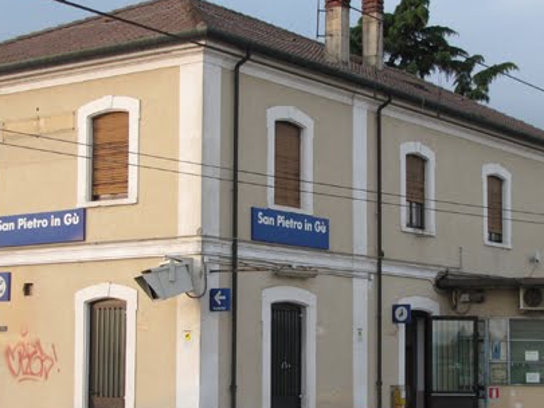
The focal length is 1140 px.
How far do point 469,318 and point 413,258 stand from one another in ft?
5.86

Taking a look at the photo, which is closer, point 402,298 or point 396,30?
point 402,298

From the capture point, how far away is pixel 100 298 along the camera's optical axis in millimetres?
19707

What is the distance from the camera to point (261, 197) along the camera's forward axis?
19810 millimetres

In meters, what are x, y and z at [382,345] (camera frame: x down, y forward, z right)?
(2.76, 22.08, 2.15)

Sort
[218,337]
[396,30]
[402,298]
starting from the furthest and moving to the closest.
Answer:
1. [396,30]
2. [402,298]
3. [218,337]

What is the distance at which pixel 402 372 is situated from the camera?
22543 mm

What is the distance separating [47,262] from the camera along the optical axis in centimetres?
2050

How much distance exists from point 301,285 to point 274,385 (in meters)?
1.89

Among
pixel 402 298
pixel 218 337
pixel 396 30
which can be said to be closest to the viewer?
pixel 218 337

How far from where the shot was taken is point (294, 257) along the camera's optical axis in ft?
66.5

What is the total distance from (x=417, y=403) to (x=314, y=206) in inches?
222

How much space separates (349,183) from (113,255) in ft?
16.1

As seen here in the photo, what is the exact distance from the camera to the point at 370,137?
22.4 m

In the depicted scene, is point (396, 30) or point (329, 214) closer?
point (329, 214)

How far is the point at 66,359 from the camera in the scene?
65.3 feet

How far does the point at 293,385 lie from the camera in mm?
20112

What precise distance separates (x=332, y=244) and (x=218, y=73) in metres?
4.15

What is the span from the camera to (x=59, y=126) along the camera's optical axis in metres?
20.6

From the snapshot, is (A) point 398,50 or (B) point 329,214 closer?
(B) point 329,214

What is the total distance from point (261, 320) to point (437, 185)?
642 centimetres

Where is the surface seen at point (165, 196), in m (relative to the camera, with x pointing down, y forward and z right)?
(-0.12, 19.05, -1.78)

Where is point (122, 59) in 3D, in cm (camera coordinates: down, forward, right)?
(-250, 1978, -259)
